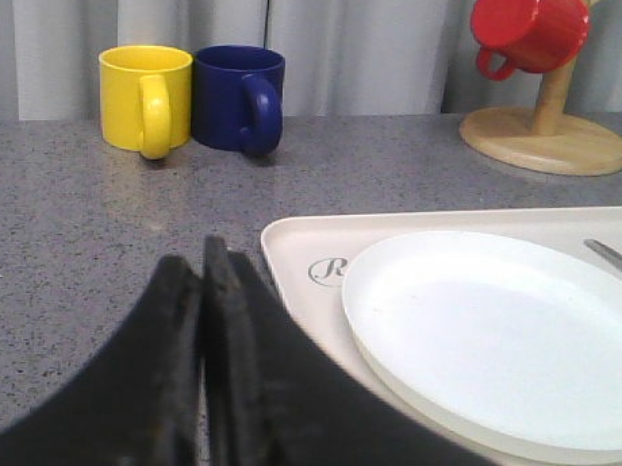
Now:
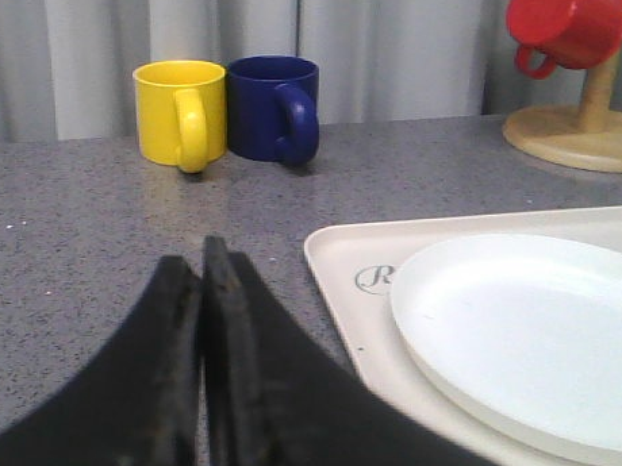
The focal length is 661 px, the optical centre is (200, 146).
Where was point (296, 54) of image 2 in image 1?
[264, 45]
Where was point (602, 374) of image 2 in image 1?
[542, 372]
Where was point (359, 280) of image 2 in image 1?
[312, 271]
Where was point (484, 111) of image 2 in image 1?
[443, 110]
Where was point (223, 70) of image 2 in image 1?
[190, 58]
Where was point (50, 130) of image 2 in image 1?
[11, 110]
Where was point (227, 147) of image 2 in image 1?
[190, 135]
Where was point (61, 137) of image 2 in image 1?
[22, 117]
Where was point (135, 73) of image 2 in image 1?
[101, 57]
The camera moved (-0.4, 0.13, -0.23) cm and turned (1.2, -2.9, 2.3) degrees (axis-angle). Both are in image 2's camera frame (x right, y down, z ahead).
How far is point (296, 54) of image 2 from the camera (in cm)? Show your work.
Same point in image 1: (264, 45)
Lens distortion: small
With the camera's turn undone = (264, 45) rotated by (-1.2, 2.9, -2.3) degrees = (294, 55)
Shift in x = 294 - 296 = -2 px, too small to triangulate
Estimated depth: about 68.8 cm
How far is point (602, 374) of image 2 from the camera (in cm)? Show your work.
Same point in image 1: (542, 372)
Lens distortion: small
With the camera's turn undone = (542, 372) rotated by (-1.2, 2.9, -2.3) degrees = (598, 379)
Shift in y = 379 - 374 = 5 px, too small to triangulate
Estimated depth: about 35.1 cm
